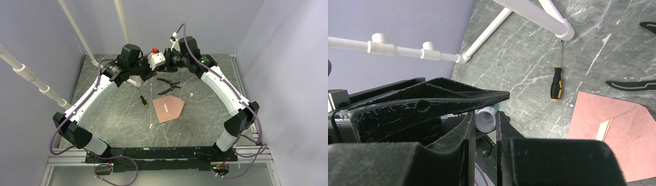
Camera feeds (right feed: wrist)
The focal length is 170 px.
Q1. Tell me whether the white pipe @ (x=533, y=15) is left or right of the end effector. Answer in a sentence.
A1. Relative to the gripper, the white pipe @ (x=533, y=15) is on the right.

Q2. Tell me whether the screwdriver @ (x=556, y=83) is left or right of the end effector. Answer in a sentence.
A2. Relative to the gripper, the screwdriver @ (x=556, y=83) is on the right.

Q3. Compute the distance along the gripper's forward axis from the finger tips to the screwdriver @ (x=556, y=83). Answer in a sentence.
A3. The forward offset of the screwdriver @ (x=556, y=83) from the gripper's fingertips along the tool axis is 0.202 m.

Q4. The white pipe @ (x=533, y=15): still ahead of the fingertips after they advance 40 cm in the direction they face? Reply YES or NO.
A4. NO

